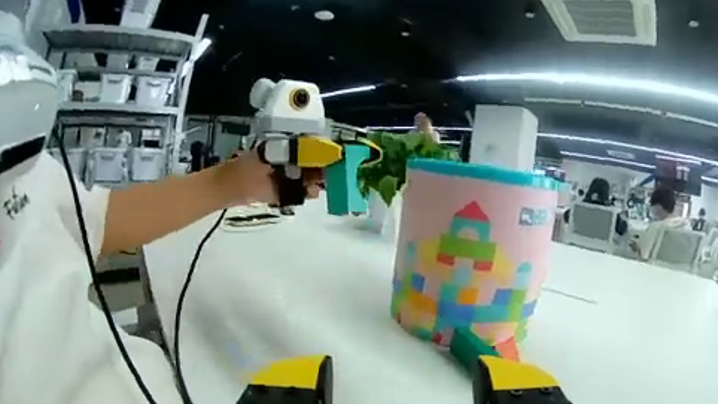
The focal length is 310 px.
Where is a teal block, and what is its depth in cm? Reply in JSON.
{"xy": [344, 200], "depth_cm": 26.0}
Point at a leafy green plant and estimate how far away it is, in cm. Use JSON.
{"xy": [385, 178], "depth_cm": 78.6}
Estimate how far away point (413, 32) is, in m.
3.22
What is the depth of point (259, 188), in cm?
35.4
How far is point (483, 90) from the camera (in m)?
4.76
